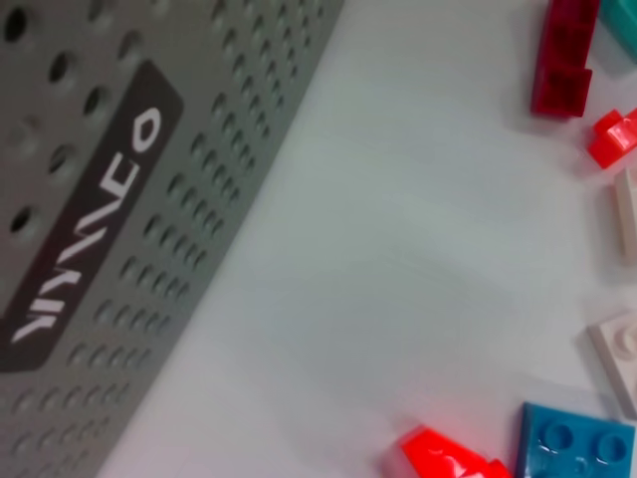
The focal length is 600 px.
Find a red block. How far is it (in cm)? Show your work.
Position in the image: (562, 79)
Opposite edges: (539, 52), (585, 59)
Size in pixels = √((585 - 539)² + (59 - 52)²) = 47 px
Physical size ≈ 1.5 cm
Depth = focal length · physical size / size in pixels = 600 · 1.5 / 47 = 19.1 cm
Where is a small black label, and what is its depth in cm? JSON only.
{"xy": [70, 259], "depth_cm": 10.6}
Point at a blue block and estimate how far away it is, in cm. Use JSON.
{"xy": [562, 443], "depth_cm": 18.4}
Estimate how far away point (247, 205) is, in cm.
19.3
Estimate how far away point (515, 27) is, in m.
0.222
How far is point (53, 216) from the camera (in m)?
0.095
